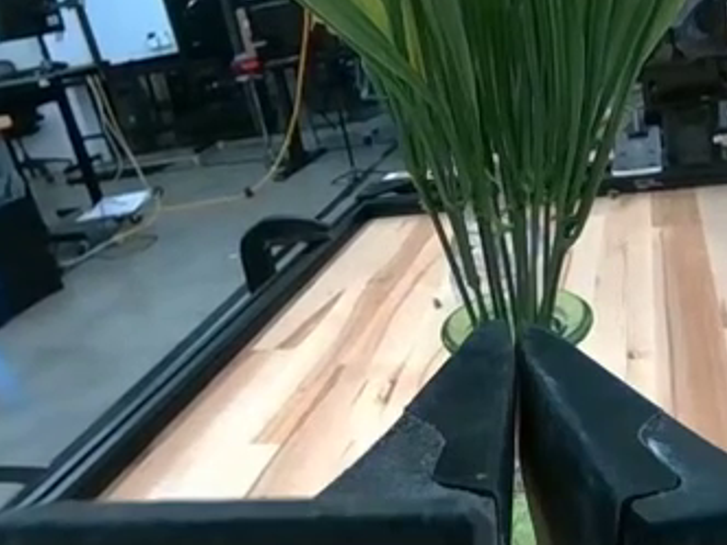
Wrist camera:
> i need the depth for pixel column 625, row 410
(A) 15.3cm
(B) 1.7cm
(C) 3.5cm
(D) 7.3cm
(D)
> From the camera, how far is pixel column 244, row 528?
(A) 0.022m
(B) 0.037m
(B)
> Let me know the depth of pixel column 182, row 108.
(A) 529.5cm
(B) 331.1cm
(A)
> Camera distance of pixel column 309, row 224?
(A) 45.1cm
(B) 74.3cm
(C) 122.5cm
(B)
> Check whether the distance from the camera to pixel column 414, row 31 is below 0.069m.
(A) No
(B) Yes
(A)
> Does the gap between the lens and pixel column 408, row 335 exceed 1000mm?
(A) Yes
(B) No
(B)
